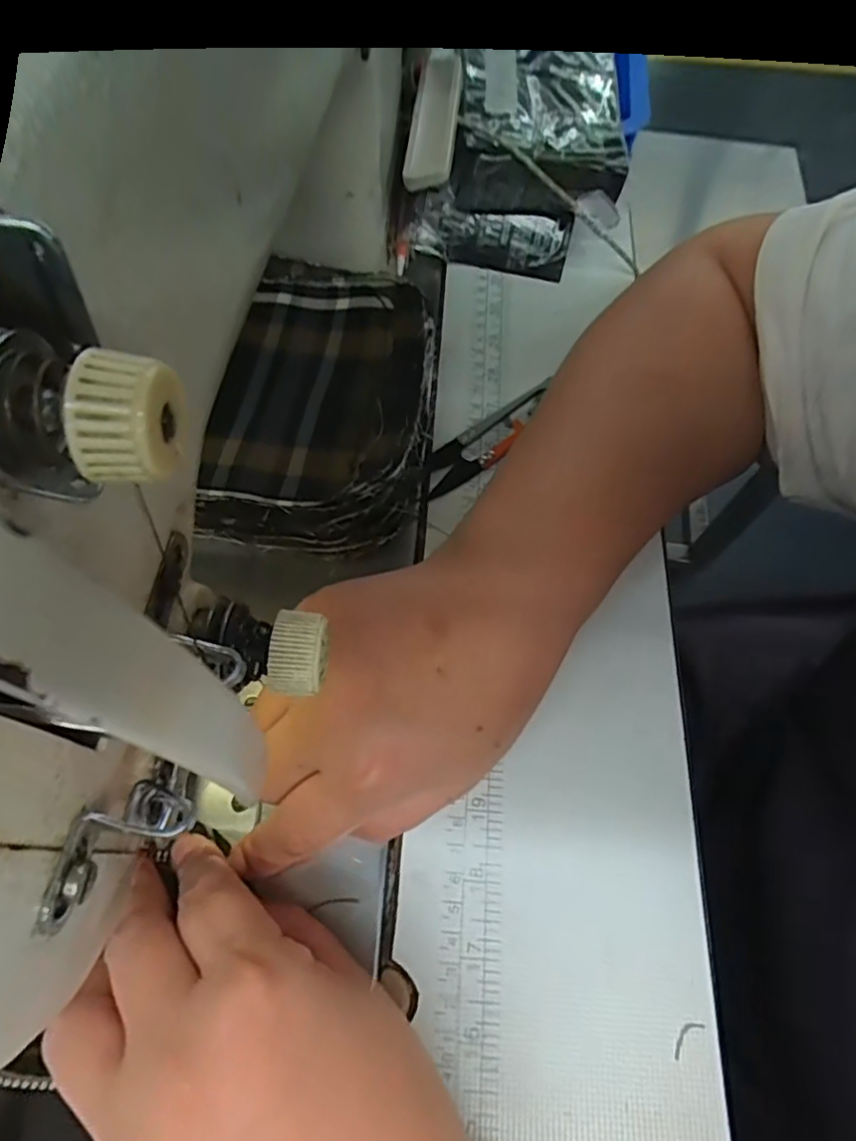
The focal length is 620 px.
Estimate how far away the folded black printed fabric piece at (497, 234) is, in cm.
35.8
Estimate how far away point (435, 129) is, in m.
0.32
